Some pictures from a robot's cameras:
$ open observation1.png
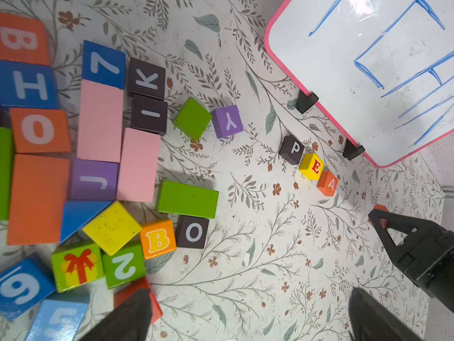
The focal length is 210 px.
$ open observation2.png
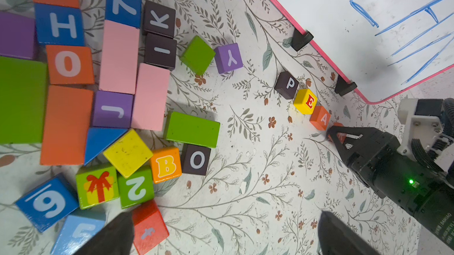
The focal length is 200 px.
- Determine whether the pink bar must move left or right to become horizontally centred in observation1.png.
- Right.
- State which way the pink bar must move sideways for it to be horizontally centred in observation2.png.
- Right.
